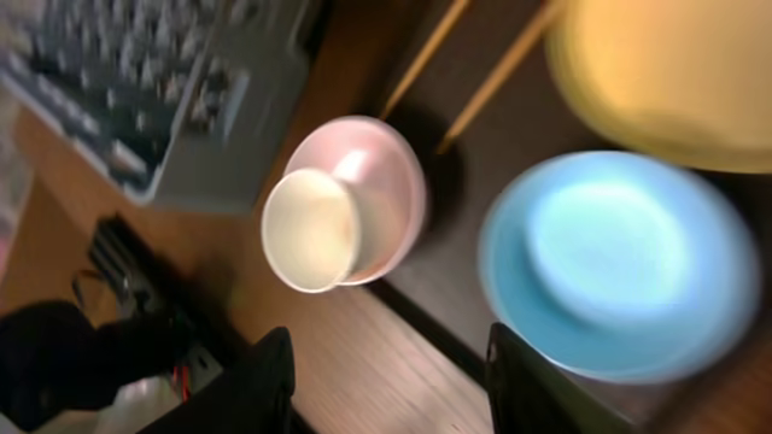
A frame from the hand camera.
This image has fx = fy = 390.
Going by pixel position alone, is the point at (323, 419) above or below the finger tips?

Below

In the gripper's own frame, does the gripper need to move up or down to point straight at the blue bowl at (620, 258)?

Down

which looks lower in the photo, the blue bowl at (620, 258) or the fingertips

The fingertips

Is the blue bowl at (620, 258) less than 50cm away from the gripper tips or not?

Yes

